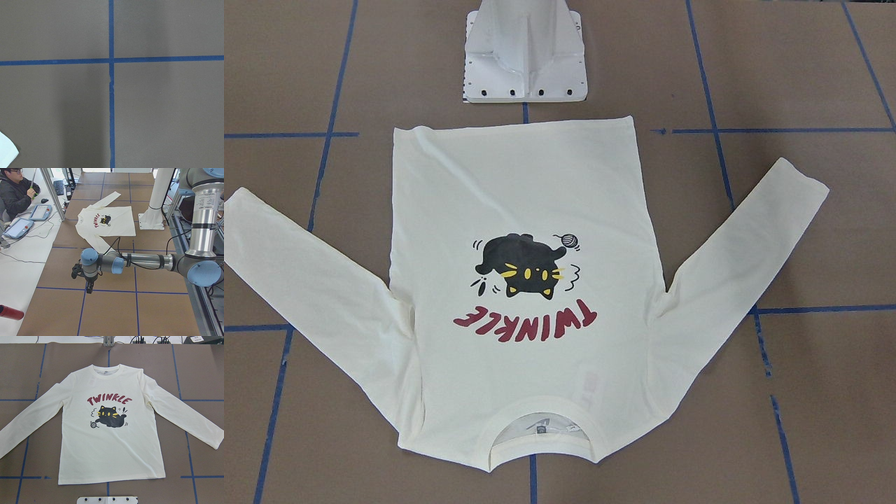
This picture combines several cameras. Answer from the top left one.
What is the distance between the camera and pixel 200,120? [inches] 12.8in
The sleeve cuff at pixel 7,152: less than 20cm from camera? No
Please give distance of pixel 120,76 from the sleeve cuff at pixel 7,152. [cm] 29.3cm
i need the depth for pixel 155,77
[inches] 13.1in
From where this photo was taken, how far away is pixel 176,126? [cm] 32.8cm
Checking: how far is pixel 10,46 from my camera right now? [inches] 13.9in
